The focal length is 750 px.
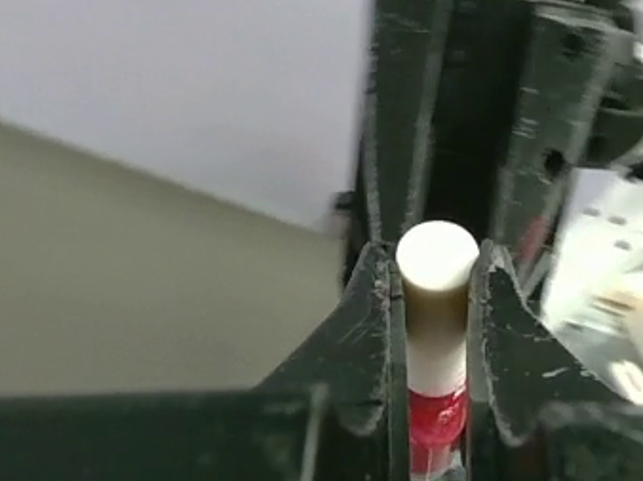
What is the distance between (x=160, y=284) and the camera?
708 millimetres

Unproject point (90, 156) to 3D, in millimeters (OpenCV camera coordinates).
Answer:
(-231, -87, 791)

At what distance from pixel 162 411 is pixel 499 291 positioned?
0.083 m

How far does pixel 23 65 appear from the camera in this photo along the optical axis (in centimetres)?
77.1

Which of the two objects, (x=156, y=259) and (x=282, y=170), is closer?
(x=156, y=259)

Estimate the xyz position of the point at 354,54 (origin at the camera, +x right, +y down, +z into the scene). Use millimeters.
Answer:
(33, -186, 734)

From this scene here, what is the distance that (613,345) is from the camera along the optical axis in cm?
90.1

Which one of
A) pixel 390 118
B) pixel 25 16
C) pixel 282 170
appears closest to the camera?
pixel 390 118

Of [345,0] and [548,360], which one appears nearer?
[548,360]

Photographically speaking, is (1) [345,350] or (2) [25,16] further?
(2) [25,16]

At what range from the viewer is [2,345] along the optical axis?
608mm

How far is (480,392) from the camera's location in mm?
77

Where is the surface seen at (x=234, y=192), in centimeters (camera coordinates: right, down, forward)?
(-9.4, -5.4, 84.8)

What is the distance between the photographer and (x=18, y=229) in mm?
690

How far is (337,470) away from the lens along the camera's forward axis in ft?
0.154

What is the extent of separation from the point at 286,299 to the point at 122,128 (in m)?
0.252

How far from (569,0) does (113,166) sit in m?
0.654

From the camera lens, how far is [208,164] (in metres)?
0.827

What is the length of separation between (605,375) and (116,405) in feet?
2.937

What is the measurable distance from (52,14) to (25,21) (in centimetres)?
2.8

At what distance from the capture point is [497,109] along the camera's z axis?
21.3 centimetres

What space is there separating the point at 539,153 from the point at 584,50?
1.19 inches

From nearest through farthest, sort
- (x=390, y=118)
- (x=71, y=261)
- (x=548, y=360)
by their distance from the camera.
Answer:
(x=548, y=360)
(x=390, y=118)
(x=71, y=261)
